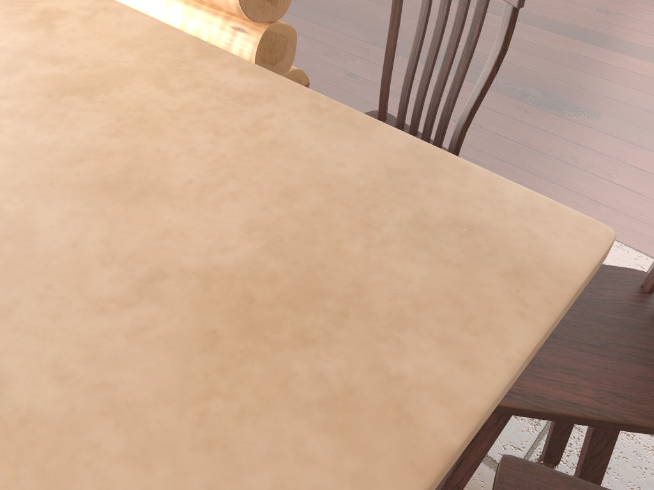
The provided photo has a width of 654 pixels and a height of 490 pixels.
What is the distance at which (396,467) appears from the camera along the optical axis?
0.53m

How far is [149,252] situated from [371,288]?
291 millimetres

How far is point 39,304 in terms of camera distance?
2.22 ft

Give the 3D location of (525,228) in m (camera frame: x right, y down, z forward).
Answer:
(0.27, -0.02, 0.76)

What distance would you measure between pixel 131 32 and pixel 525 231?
0.91 metres

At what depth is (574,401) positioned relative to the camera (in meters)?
1.02

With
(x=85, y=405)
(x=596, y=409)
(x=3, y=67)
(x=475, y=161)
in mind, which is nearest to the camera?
(x=85, y=405)

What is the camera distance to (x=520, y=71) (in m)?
3.56

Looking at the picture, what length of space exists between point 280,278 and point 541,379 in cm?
61

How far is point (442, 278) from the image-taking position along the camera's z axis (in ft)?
2.28

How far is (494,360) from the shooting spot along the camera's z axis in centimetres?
61

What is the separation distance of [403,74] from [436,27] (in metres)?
2.19

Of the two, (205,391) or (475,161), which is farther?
(475,161)

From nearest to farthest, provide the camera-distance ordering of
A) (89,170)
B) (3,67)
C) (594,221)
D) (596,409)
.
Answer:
(594,221) < (89,170) < (596,409) < (3,67)

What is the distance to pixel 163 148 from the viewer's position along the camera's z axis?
90 cm

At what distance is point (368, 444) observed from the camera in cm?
55

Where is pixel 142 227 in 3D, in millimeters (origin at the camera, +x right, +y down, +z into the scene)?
(-251, -24, 768)

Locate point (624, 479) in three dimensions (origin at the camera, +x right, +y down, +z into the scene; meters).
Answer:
(0.93, 0.73, 1.77)

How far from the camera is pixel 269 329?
0.65 m

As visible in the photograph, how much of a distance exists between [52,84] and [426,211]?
735 mm

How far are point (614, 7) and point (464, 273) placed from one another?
14.5 feet

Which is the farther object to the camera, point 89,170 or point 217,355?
point 89,170

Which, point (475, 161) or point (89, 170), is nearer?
point (89, 170)
